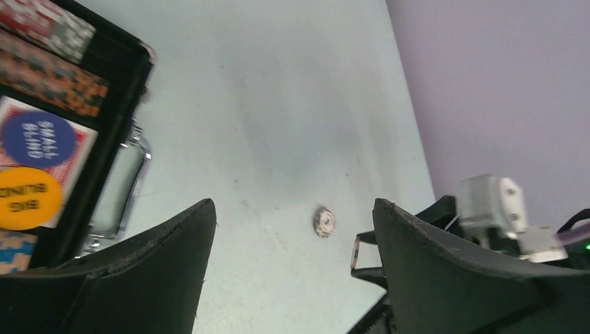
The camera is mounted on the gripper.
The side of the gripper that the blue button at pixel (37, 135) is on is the left.
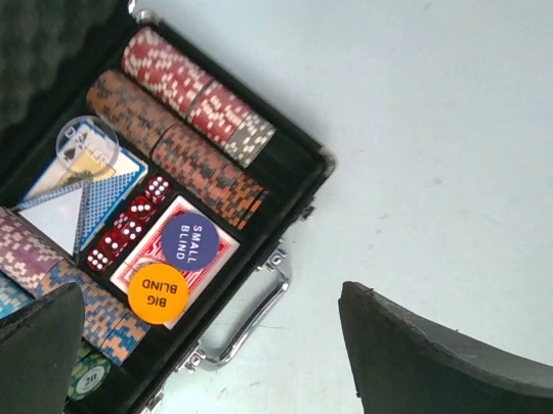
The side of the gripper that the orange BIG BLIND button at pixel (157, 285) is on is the left.
